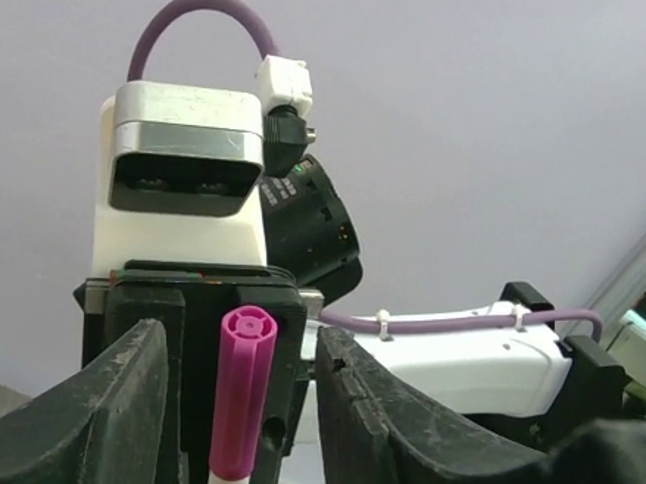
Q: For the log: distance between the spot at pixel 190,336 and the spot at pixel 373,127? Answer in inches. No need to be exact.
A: Around 21 in.
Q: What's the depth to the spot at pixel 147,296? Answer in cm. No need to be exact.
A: Around 18 cm.
